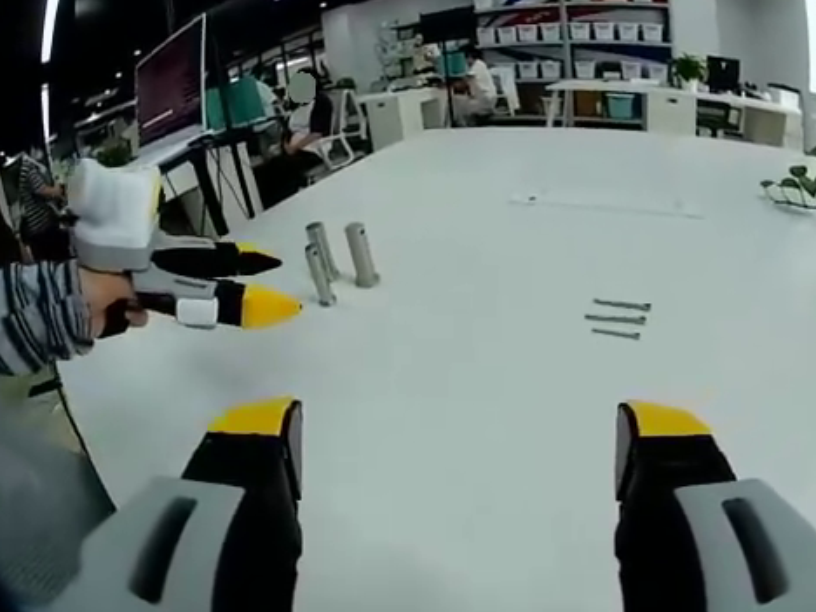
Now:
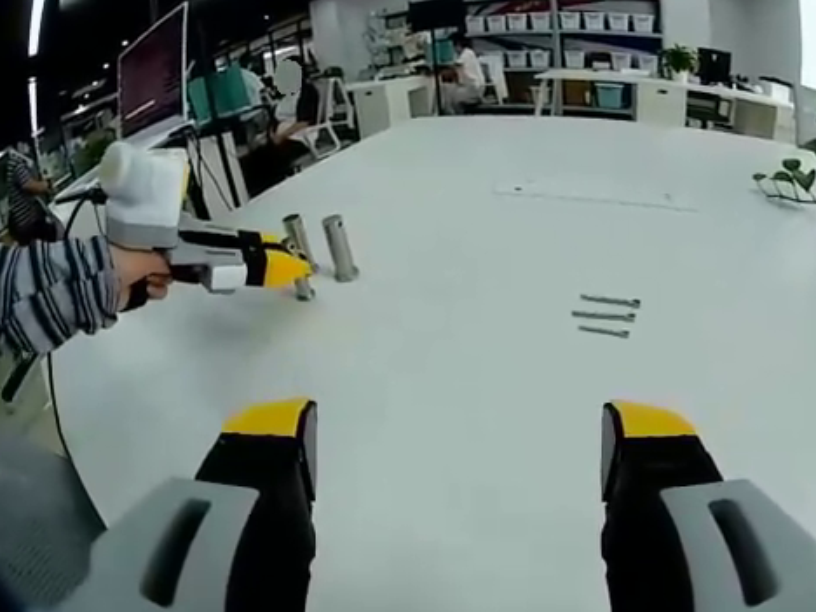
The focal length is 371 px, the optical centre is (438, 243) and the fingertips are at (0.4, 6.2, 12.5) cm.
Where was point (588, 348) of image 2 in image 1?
[600, 350]
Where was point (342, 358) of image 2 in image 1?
[362, 361]
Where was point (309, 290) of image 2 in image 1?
[331, 296]
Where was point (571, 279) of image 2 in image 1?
[583, 285]
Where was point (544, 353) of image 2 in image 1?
[559, 355]
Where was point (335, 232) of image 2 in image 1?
[357, 240]
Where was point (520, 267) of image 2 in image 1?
[535, 274]
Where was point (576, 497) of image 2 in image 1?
[590, 497]
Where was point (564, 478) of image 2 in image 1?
[574, 482]
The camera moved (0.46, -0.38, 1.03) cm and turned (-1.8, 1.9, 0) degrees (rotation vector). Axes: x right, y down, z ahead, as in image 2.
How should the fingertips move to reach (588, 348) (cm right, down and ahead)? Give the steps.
Match in image 1: (600, 350)
Lens distortion: too large to triangulate
Depth ≈ 24.3 cm
Right of the camera ≈ 10.7 cm
Down from the camera ≈ 7.5 cm
From the fingertips = (right, down, depth) - fingertips = (10.7, 7.5, 24.3) - (0.4, 6.2, 12.5) = (10.3, 1.3, 11.8) cm
Between the fingers? no
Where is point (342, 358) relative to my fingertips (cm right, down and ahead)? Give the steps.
Match in image 1: (362, 361)
Lens distortion: small
With the camera's turn undone = (362, 361) rotated by (1.8, -1.9, 0) degrees = (350, 349)
Shift in y = 349 - 358 = -9 px, too small to triangulate
Depth ≈ 26.3 cm
Right of the camera ≈ -7.3 cm
Down from the camera ≈ 8.6 cm
From the fingertips = (right, down, depth) - fingertips = (-7.3, 8.6, 26.3) - (0.4, 6.2, 12.5) = (-7.7, 2.4, 13.8) cm
Between the fingers? no
